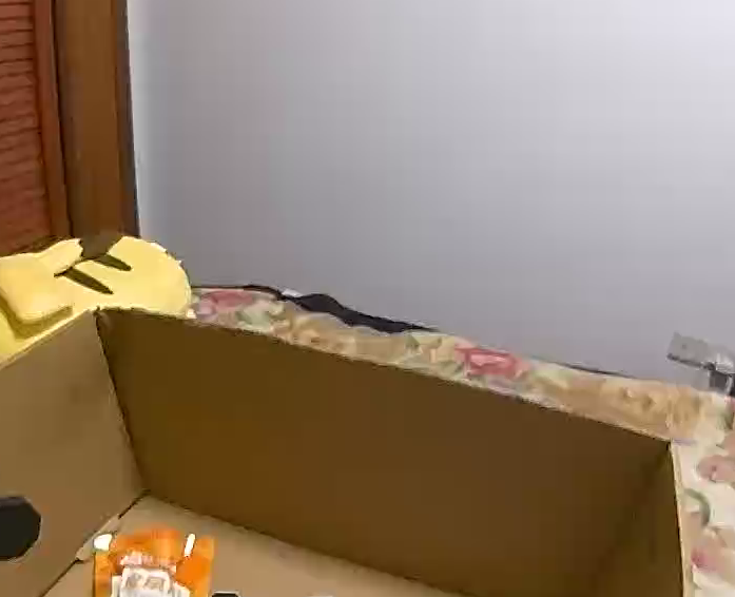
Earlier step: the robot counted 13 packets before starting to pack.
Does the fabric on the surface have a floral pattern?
Yes, the fabric has a floral pattern.
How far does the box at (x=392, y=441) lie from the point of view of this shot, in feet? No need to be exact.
1 ft
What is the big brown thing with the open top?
A cardboard box.
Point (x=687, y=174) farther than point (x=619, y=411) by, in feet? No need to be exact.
2 ft
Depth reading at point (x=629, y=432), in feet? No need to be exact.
1 ft
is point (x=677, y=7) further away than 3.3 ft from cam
yes
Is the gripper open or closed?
Can't tell; its jaws aren't clearly visible.
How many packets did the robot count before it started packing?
The robot counted 13 packets.
